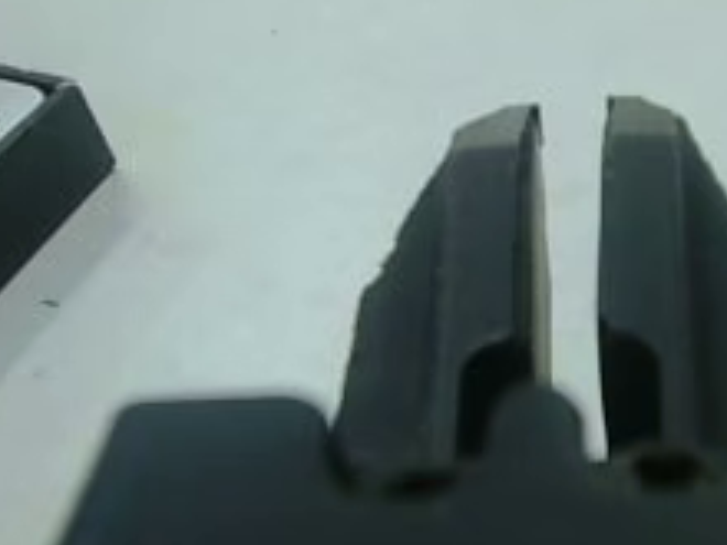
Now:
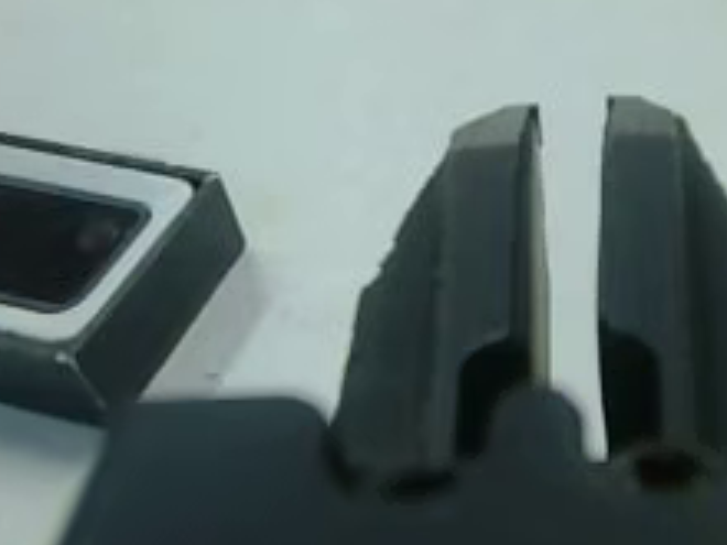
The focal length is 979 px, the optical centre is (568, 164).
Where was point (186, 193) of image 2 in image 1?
[35, 99]
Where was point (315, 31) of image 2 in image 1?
out of view
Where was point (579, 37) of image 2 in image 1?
out of view
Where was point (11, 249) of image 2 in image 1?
out of view
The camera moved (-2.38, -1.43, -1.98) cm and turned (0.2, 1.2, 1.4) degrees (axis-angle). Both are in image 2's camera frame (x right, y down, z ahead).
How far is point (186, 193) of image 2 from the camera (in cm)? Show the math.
Same point in image 1: (35, 99)
Lens distortion: small
With the camera's turn undone = (35, 99) rotated by (-0.2, -1.2, -1.4) degrees = (7, 115)
Shift in x = 7 - 186 = -179 px
Pixels from centre = 7 - 568 = -561 px
Depth = (focal length × move right - pixels from centre × move ahead) / shift = (979 × (-2.38) - (-561) × (-1.98)) / (-179) = (-2330.02 - 1110.78) / (-179) = -3440.8 / (-179) = 19.2 cm
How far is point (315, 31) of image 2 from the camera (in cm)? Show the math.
Same point in image 1: out of view, so can't triangulate
Depth ≈ 27.5 cm
